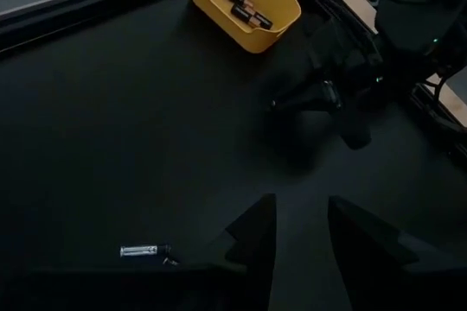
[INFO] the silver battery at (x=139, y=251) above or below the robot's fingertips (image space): below
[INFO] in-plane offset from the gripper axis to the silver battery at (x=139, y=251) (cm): 14 left; 12 down
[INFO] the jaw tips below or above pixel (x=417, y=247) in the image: above
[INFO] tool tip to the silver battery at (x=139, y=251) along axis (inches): 5
